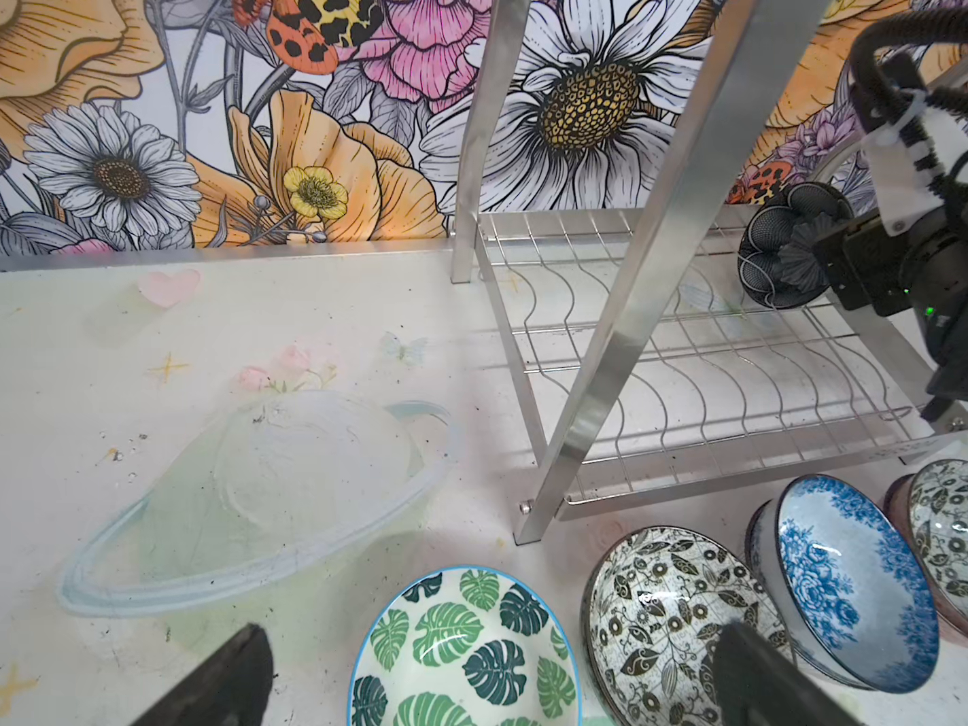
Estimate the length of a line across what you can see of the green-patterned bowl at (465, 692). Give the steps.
Physical size: about 12.2 cm
Edges: (351, 691), (579, 691)
Size in pixels = 579 - 351 = 228 px
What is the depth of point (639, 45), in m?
0.432
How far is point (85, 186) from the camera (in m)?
0.422
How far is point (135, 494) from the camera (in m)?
0.327
